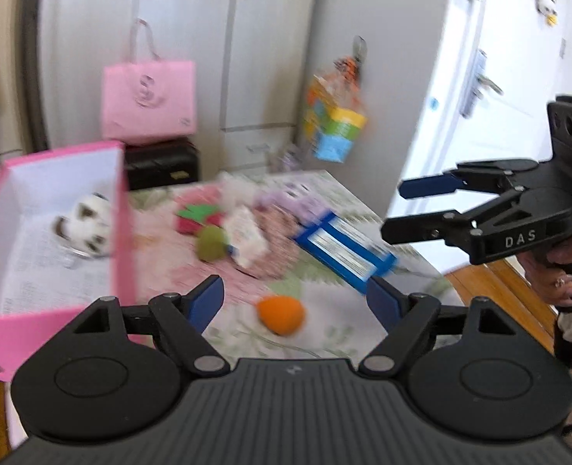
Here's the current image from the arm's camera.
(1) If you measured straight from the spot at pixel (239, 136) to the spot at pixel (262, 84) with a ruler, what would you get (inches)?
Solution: Roughly 10 inches in a straight line.
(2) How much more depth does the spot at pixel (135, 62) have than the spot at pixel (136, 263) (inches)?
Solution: It's 17 inches farther away.
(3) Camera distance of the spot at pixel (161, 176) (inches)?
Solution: Roughly 33 inches.
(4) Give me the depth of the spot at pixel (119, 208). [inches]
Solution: The depth is 10 inches.
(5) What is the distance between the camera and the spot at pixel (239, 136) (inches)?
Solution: 46 inches or so.
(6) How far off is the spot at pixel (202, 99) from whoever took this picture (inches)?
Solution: Roughly 38 inches.
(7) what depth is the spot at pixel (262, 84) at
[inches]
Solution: 42 inches or so.
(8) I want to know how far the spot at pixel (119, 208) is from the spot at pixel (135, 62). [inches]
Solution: The distance is about 32 inches.
